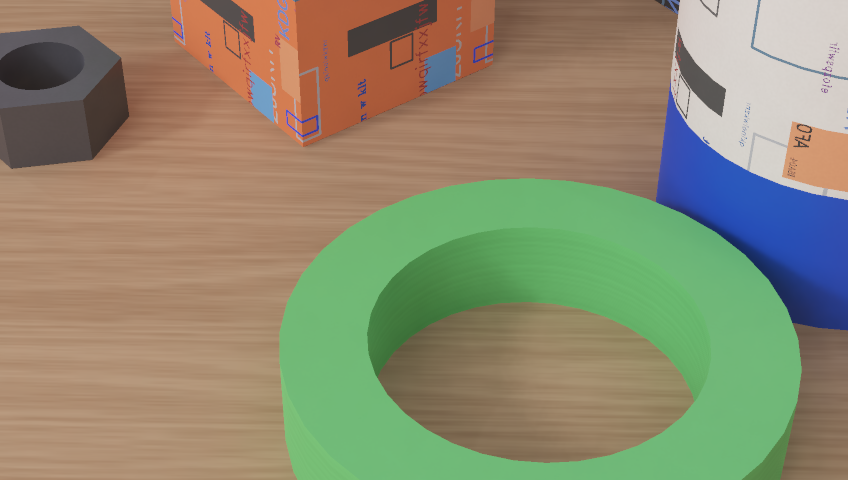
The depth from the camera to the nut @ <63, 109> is 43 cm.
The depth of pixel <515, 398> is 37 cm.
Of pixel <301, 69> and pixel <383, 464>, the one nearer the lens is pixel <383, 464>.
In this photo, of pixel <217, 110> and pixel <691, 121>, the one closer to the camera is pixel <691, 121>.
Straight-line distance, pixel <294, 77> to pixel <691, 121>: 11 cm.
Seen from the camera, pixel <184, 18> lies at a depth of 47 cm.
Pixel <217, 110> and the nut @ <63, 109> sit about 5 cm from each other.
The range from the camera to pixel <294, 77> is 43 cm.
